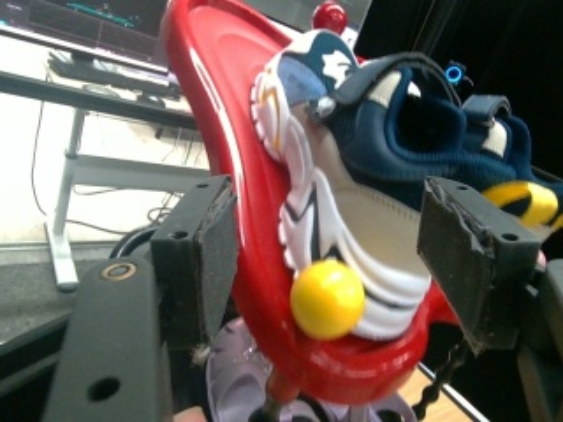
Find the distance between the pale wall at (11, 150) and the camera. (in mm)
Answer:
Looks like 1625 mm.
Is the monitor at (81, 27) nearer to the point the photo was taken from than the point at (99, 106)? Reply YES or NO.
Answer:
NO
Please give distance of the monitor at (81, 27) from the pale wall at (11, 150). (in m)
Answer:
Straight line: 0.628 m.
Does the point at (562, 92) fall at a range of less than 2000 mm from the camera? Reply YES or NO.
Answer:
YES
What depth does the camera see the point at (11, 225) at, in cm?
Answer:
165.4 cm from the camera.
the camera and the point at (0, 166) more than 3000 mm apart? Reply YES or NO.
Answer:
NO
